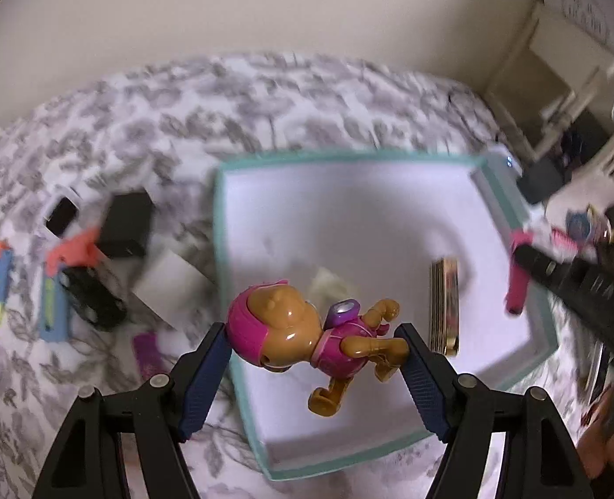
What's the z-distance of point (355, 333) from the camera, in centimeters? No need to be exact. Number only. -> 10
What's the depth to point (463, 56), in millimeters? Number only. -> 367
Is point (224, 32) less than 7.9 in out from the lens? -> nope
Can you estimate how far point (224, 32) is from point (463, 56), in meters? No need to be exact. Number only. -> 0.44
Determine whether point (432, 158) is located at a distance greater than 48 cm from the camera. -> nope
